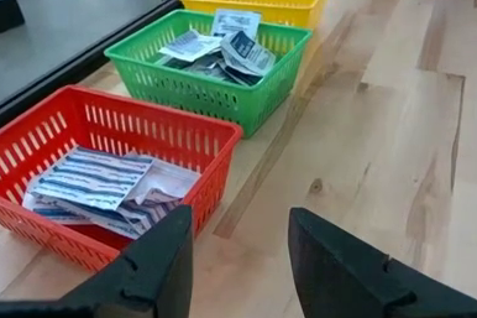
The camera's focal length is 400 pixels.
Prompt: Which way, left or right, is the correct direction to pan the camera to centre the red basket at pixel 106,123?
Response: left

Prompt: Turning the picture 90 degrees anticlockwise into portrait, which half would hold the green basket at pixel 158,83, the bottom or top?
Response: bottom

